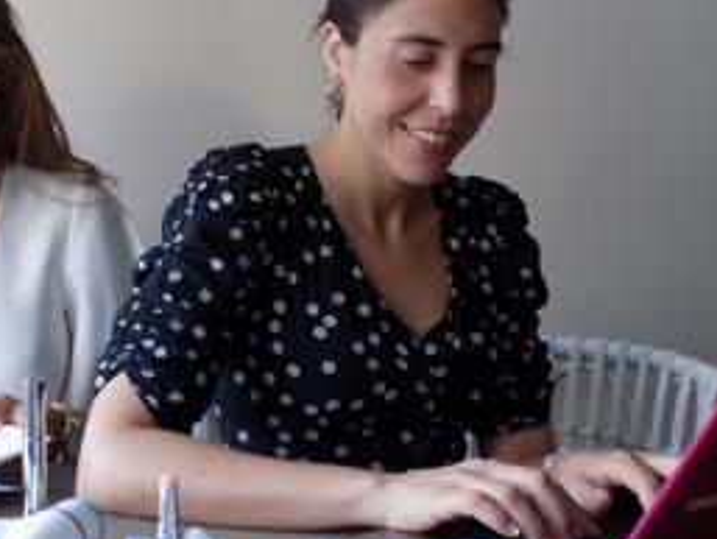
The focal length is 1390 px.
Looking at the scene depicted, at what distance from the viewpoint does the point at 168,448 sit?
3.63 ft

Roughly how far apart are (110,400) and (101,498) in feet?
0.38

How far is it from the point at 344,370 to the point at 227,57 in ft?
2.02

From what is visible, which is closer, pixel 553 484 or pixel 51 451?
pixel 553 484

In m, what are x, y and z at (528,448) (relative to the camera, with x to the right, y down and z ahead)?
(0.17, 0.18, 1.45)

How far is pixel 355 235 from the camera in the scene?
1414 mm

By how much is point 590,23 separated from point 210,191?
0.74 m

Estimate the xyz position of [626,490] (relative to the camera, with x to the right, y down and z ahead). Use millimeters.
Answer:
(202, 167, 1084)

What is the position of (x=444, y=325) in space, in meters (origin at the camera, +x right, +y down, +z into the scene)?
(0.08, 0.06, 1.39)

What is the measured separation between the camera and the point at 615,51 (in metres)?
1.89

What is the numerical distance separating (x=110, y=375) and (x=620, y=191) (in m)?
0.91

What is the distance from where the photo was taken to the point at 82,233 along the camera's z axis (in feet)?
5.29

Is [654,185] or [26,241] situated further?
[654,185]

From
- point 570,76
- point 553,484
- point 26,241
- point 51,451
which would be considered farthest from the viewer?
point 570,76

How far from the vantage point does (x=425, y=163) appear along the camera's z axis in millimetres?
1384

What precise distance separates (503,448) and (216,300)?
37cm

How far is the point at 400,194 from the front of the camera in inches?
57.1

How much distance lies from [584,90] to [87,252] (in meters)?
0.71

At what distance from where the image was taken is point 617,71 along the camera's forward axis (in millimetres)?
1892

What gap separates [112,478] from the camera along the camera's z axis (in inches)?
43.0

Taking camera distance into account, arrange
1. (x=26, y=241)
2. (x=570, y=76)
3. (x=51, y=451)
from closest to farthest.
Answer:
1. (x=51, y=451)
2. (x=26, y=241)
3. (x=570, y=76)

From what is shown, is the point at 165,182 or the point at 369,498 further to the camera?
the point at 165,182

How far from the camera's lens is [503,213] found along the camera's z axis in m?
1.53
